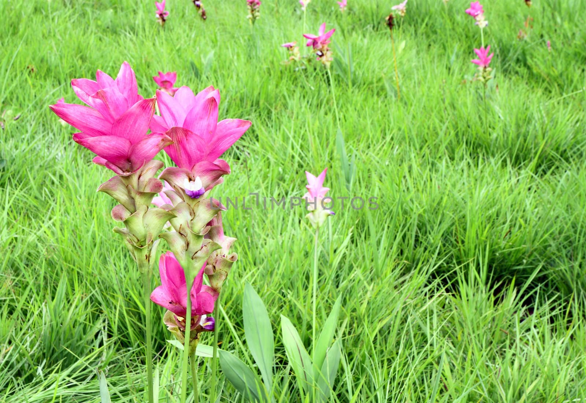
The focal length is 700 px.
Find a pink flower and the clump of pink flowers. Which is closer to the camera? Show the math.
Pink flower: at (113, 121), depth ≈ 57.8 cm
Clump of pink flowers: at (321, 44), depth ≈ 146.1 cm
Compare the depths: 57.8 < 146.1
Closer to the camera: pink flower
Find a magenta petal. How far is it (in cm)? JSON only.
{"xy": [82, 118], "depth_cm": 57.0}
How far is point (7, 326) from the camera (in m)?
0.907
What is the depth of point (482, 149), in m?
1.472
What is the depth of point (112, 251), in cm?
106.2
